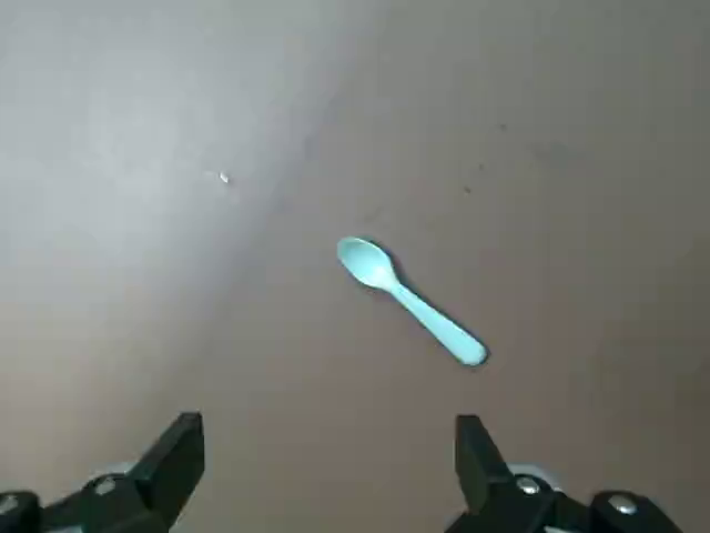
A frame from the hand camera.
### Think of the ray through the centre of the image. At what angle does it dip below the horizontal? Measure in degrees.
75

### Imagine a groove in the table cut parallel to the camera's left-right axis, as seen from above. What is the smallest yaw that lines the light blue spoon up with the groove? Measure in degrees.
42

